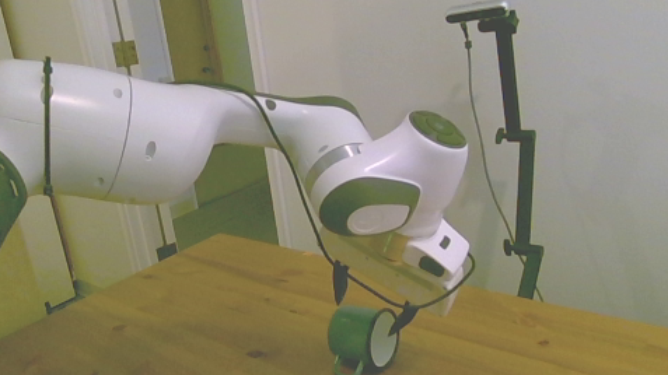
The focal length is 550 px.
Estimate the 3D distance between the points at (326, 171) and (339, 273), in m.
0.254
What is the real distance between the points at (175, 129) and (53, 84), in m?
0.094
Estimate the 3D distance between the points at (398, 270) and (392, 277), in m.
0.017
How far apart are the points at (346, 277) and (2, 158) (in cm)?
51.0
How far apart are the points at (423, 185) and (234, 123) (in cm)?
21.0
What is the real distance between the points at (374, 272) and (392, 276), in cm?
2.6
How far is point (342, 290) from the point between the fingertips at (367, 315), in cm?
5.7
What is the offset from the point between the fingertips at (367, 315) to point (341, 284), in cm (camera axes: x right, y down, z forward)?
-4.0, -4.9, -1.8
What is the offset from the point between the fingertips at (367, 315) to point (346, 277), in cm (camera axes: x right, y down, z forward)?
-3.3, -6.2, -3.2
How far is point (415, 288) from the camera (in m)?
0.701
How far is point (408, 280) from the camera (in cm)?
70.1
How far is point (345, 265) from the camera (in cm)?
76.3
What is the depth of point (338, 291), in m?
0.800
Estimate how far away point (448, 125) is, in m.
0.590
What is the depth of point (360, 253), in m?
0.725
